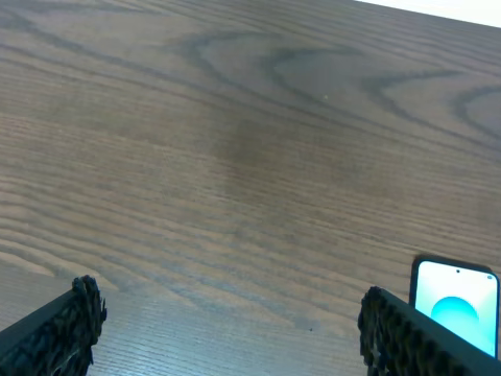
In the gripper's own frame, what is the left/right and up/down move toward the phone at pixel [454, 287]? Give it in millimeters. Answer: 200 millimeters right; 140 millimeters down
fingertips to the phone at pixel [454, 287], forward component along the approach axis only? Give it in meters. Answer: ~0.160 meters
